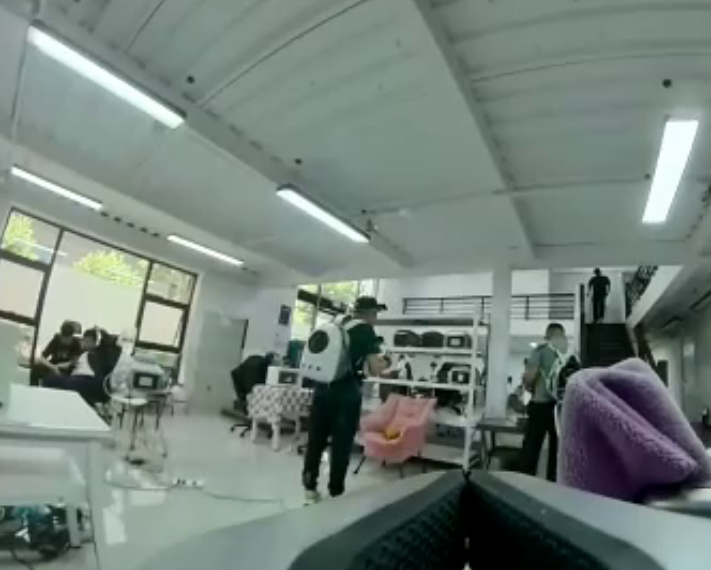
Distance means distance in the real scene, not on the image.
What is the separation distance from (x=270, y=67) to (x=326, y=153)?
0.999m

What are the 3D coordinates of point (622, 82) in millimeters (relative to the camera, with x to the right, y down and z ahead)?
(1594, -1392, 1438)

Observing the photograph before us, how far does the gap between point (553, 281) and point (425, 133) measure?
368.7 cm

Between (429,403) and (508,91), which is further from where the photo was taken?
(429,403)

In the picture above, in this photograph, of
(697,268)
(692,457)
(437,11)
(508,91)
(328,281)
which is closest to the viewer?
(692,457)

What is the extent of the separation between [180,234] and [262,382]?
97.17 inches

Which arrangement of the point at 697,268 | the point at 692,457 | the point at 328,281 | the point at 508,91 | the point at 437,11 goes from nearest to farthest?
the point at 692,457 < the point at 437,11 < the point at 508,91 < the point at 697,268 < the point at 328,281

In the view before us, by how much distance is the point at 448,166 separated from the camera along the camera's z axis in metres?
2.836

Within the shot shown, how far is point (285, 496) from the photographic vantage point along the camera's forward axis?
261.7 centimetres

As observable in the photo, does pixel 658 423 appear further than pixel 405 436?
No

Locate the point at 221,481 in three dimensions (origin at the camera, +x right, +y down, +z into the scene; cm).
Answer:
(-133.2, 175.1, 275.7)

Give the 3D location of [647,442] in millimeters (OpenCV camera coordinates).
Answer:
(110, 62, 82)

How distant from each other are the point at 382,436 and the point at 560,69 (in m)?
3.739

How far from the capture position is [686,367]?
3.883 metres

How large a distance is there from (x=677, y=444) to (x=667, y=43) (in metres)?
2.372

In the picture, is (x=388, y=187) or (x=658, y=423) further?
(x=388, y=187)

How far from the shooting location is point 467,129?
209.2 centimetres

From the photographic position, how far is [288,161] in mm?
3287

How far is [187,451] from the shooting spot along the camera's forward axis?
11.367 feet

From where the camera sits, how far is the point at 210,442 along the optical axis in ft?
13.252

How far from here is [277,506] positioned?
236.3cm

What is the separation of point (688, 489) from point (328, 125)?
117.76 inches

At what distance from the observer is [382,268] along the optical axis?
17.224 feet
